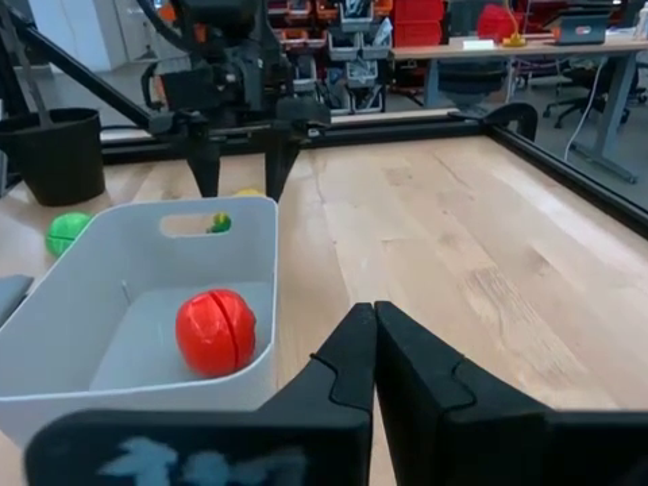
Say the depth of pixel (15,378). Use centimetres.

roughly 22.0 cm

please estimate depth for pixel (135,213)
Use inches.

roughly 13.6 in

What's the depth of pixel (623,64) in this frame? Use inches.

roughly 105.6 in

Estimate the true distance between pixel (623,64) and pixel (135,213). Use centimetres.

roughly 327.1 cm

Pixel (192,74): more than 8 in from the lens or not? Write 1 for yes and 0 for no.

1

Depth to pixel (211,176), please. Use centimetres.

roughly 44.9 cm

